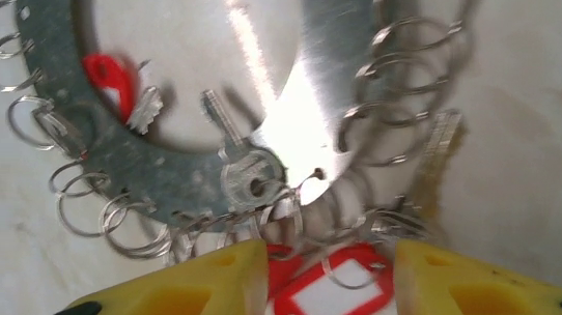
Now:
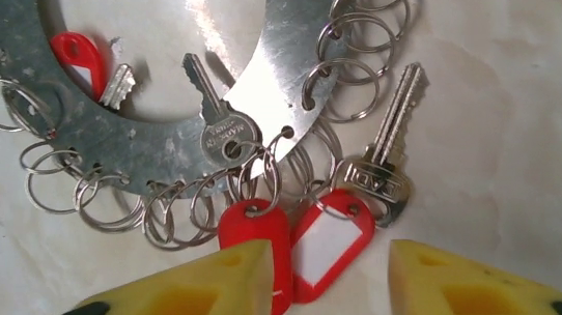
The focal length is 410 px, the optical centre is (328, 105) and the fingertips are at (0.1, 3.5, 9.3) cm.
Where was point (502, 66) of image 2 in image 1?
[557, 118]
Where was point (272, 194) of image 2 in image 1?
[296, 240]
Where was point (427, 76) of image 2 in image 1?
[469, 123]
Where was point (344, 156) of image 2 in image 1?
[376, 204]
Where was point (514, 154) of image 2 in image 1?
out of view
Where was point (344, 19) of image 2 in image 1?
[385, 60]
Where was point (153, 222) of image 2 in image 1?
[178, 252]
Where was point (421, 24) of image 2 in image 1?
[469, 65]
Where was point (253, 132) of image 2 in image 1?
[276, 171]
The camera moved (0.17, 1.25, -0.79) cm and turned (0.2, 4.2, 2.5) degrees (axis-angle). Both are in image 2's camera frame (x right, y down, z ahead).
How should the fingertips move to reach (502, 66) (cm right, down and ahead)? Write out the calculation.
Same point in image 1: (557, 118)
Lens distortion: small
Without the rotation = (557, 118) rotated by (-0.2, -4.2, -2.5) degrees = (519, 110)
Parallax in y = 110 - 66 = 44 px
Pixels from centre = 110 - 105 = 5 px
Depth = (focal length * move down - pixels from centre * move ahead) / parallax = (410 * 1.25 - 5 * (-0.79)) / 44 = (512.5 - (-3.95)) / 44 = 516.45 / 44 = 11.7 cm
Right of the camera = (x - centre x) * depth / focal length = (502 - 328) * 11.7 / 410 = 5.0 cm
Down from the camera = (y - centre y) * depth / focal length = (66 - 105) * 11.7 / 410 = -1.1 cm
Offset = (right, down, depth) - fingertips = (5.0, -1.1, 11.7) - (0.1, 3.5, 9.3) = (4.9, -4.6, 2.4) cm
Would closing now pinch that exact spot? no
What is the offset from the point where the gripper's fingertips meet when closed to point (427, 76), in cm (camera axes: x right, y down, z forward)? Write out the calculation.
Same point in image 1: (469, 123)
Lens distortion: small
Without the rotation = (469, 123) rotated by (-0.2, -4.2, -2.5) degrees = (437, 119)
Parallax in y = 119 - 76 = 43 px
Pixels from centre = 119 - 105 = 14 px
Depth = (focal length * move down - pixels from centre * move ahead) / parallax = (410 * 1.25 - 14 * (-0.79)) / 43 = (512.5 - (-11.06)) / 43 = 523.56 / 43 = 12.2 cm
Right of the camera = (x - centre x) * depth / focal length = (427 - 328) * 12.2 / 410 = 2.9 cm
Down from the camera = (y - centre y) * depth / focal length = (76 - 105) * 12.2 / 410 = -0.9 cm
Offset = (right, down, depth) - fingertips = (2.9, -0.9, 12.2) - (0.1, 3.5, 9.3) = (2.8, -4.4, 2.9) cm
Would closing now pinch that exact spot? no
